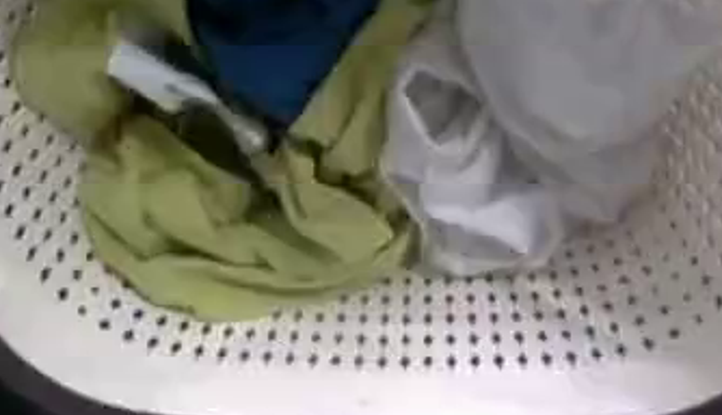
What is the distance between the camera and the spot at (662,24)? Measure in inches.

13.0 inches

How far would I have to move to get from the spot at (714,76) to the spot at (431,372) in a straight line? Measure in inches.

8.3 inches

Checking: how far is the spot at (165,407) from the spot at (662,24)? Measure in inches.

11.7 inches

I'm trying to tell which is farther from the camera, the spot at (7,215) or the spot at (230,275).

the spot at (230,275)

